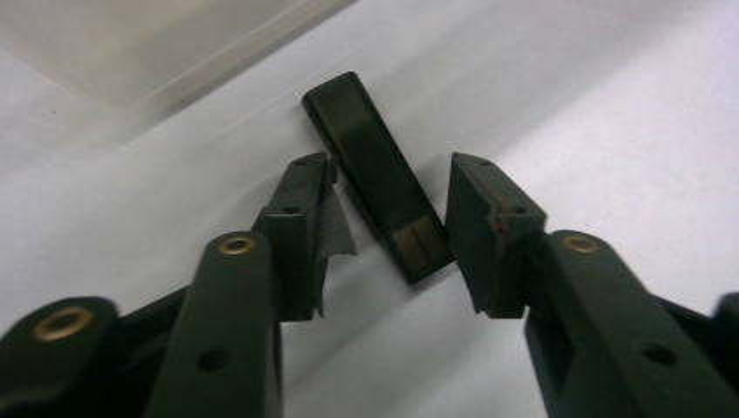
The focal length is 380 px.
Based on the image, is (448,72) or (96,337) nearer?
(96,337)

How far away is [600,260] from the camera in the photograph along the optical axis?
0.198 ft

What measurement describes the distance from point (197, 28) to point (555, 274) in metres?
0.12

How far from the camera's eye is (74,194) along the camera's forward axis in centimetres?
10.6

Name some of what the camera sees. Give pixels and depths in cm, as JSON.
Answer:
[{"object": "black bar", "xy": [379, 175], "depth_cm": 10.4}]

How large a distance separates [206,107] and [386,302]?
78 mm

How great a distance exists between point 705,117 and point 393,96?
0.10 m

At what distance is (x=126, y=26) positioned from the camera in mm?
117

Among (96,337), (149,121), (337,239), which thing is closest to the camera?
(96,337)

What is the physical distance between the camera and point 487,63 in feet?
0.39

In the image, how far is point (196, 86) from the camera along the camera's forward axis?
0.375 feet

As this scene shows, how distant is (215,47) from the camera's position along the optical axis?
0.384 ft

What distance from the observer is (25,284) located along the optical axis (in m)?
0.10

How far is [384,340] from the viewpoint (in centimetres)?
10.1

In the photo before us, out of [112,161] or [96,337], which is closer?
[96,337]

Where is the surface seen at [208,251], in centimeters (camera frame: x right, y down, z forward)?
(-2.7, 0.7, 6.4)

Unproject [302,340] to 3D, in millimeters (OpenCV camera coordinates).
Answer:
(-17, 35, 101)

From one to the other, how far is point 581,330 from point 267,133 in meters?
0.09
